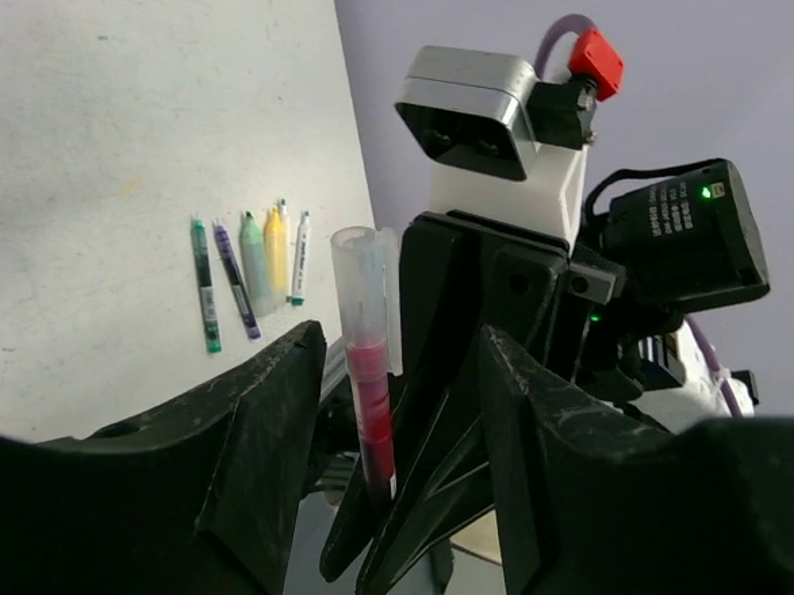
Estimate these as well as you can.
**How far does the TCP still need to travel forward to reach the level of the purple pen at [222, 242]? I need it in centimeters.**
Roughly 24.8 cm.

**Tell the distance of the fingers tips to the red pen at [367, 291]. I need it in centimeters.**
Roughly 3.1 cm.

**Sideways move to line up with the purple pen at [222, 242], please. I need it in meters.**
Left 0.176 m.

